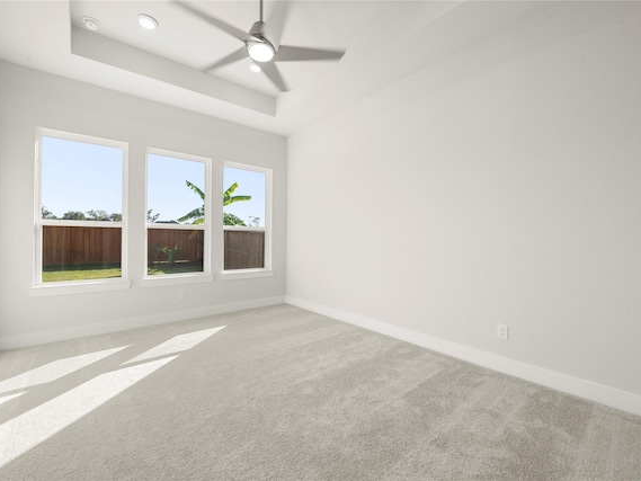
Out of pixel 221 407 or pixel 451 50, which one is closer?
pixel 221 407

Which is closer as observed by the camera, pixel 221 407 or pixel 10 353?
pixel 221 407

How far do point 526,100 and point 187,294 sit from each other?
4.24m

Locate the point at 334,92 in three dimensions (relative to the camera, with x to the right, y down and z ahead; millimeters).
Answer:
(158, -1778, 3682)

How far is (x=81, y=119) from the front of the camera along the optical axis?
130 inches

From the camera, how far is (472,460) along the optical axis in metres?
1.57

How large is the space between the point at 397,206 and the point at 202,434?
109 inches

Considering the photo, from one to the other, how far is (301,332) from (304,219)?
1888 mm

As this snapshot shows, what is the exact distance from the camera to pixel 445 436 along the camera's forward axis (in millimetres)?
1751

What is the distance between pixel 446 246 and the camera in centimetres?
303

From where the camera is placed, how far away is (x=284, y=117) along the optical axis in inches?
171

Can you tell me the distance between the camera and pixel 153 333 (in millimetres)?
3437

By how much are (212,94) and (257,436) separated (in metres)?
3.62

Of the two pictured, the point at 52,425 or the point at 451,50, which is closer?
the point at 52,425

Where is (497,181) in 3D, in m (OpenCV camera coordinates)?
(1.54, -0.51, 2.69)

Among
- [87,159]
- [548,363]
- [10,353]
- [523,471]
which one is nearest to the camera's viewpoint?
[523,471]

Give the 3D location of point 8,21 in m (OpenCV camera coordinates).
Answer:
(-2.48, -1.74, 2.41)

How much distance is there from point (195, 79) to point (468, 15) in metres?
2.85

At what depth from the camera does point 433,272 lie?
3.15m

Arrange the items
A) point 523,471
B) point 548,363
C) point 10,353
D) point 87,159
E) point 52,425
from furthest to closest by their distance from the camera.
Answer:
point 87,159 → point 10,353 → point 548,363 → point 52,425 → point 523,471

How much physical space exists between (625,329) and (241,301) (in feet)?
13.6

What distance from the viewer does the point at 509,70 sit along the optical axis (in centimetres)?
259

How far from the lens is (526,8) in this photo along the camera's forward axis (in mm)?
2345
